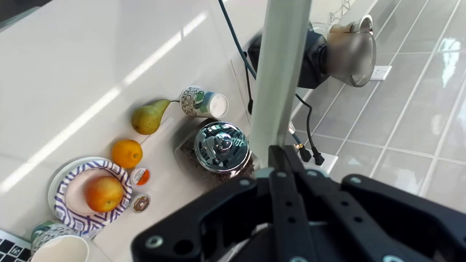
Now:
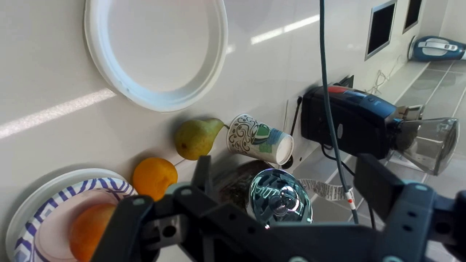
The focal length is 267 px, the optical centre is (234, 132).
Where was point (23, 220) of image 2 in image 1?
[52, 195]
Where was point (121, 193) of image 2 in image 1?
[106, 168]
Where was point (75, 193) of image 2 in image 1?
[75, 175]
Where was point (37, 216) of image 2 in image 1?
[58, 192]
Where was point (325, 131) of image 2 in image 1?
hidden
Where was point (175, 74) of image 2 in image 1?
[114, 81]
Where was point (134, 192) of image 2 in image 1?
[114, 165]
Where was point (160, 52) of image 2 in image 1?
[96, 71]
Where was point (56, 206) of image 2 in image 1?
[67, 184]
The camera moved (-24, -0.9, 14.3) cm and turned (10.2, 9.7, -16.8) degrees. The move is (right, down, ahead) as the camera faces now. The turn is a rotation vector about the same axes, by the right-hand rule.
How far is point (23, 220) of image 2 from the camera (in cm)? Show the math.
In image 1: (52, 195)
Lens distortion: small
Corrected for the turn = (52, 195) rotated by (-10.2, -9.7, 16.8) degrees = (-55, 186)
Parallax in x = -55 - 23 = -78 px
Pixels from centre = -55 - 234 = -289 px
Depth = (focal length × move right - pixels from centre × move ahead) / parallax = (267 × (-24) - (-289) × 14.3) / (-78) = (-6408 - (-4132.7)) / (-78) = -2275.3 / (-78) = 29.2 cm
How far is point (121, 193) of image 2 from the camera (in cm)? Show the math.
In image 1: (106, 168)
Lens distortion: small
Corrected for the turn = (106, 168) rotated by (-10.2, -9.7, 16.8) degrees = (27, 172)
Parallax in x = 27 - 121 = -94 px
Pixels from centre = 27 - 234 = -207 px
Depth = (focal length × move right - pixels from centre × move ahead) / parallax = (267 × (-24) - (-207) × 14.3) / (-94) = (-6408 - (-2960.1)) / (-94) = -3447.9 / (-94) = 36.7 cm
